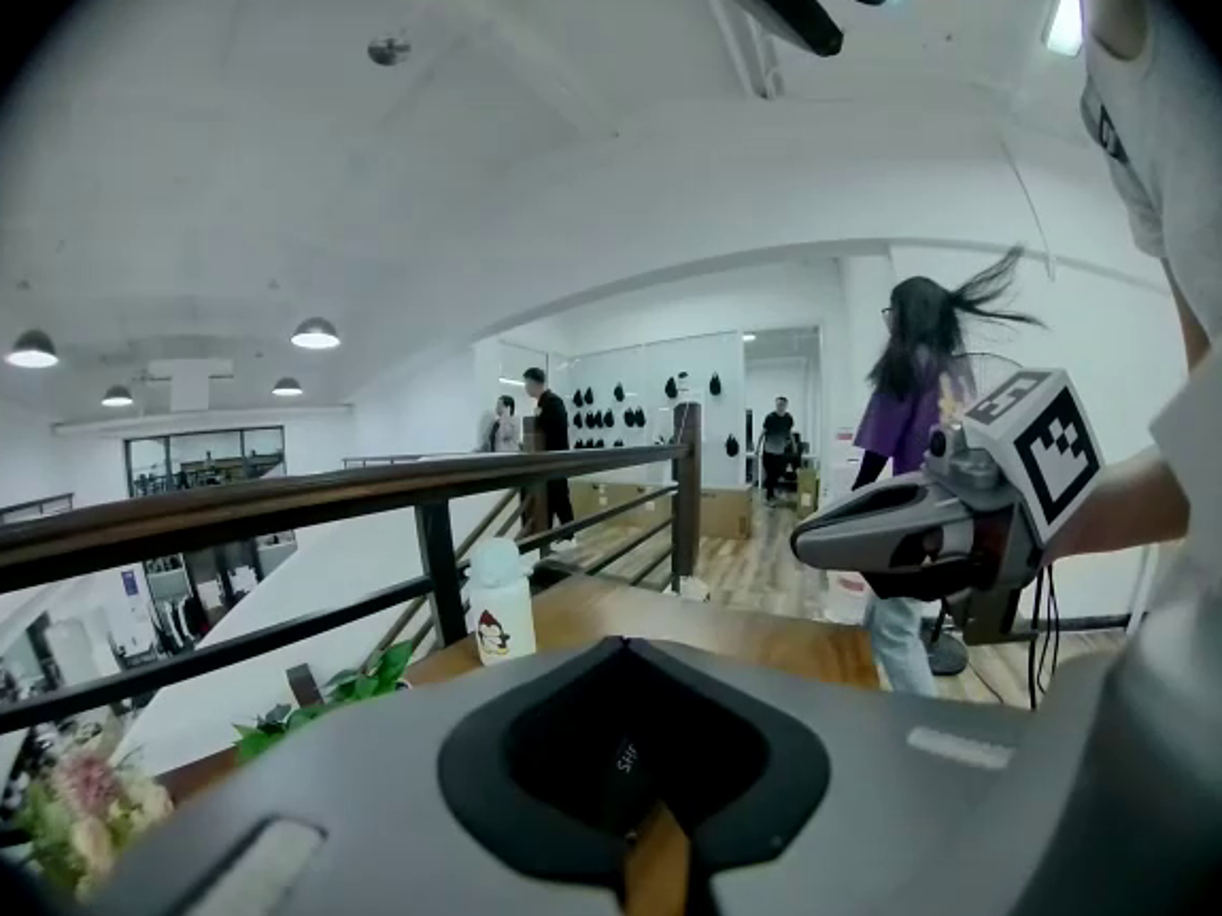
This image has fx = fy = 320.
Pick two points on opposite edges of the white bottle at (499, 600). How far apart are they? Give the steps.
True span ≈ 8.5 cm
Edge pixels: (467, 604), (531, 597)
Span in the image = √((531 - 467)² + (604 - 597)²) = 64 px
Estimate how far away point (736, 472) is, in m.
3.609
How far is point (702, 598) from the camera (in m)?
1.911
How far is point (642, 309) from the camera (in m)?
3.660
